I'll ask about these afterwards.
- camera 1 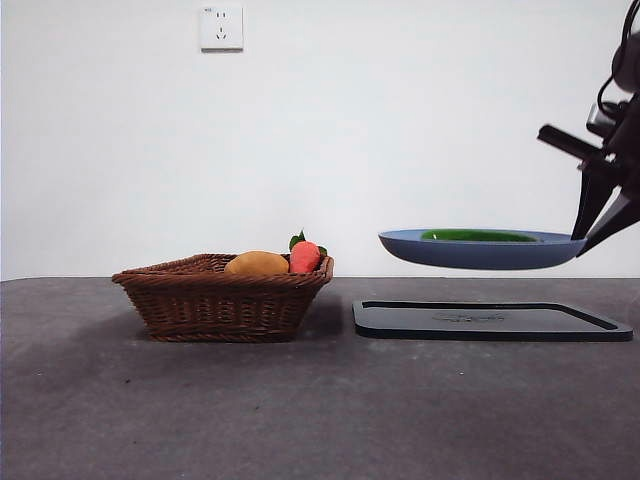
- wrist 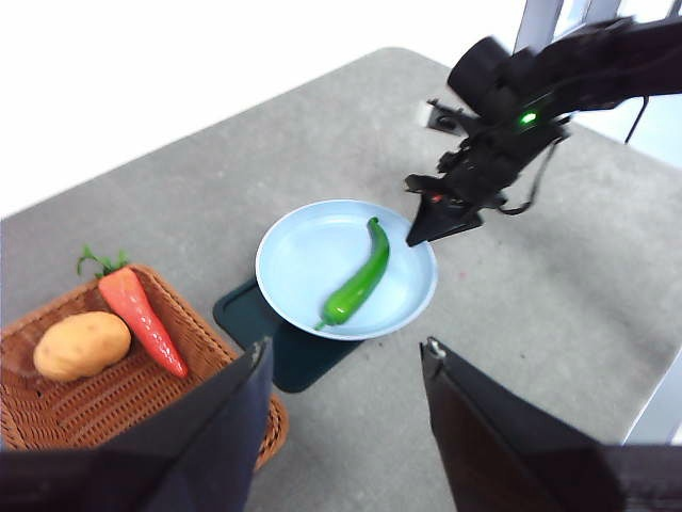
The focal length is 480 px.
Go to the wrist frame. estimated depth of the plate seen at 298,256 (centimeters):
64.6
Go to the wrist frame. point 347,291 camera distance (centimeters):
58.5
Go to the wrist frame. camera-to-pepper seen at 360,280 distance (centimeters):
59.8
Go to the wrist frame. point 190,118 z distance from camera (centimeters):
84.6
